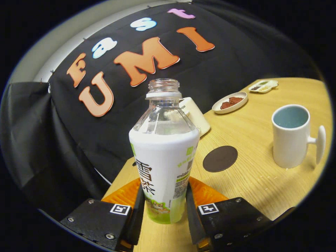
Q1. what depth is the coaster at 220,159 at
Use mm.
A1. 257 millimeters

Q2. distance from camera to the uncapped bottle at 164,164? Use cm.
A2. 8.0 centimeters

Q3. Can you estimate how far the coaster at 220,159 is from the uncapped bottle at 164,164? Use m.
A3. 0.231 meters

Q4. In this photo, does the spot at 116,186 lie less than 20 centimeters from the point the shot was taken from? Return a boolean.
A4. False

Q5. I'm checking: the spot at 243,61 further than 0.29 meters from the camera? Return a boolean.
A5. True

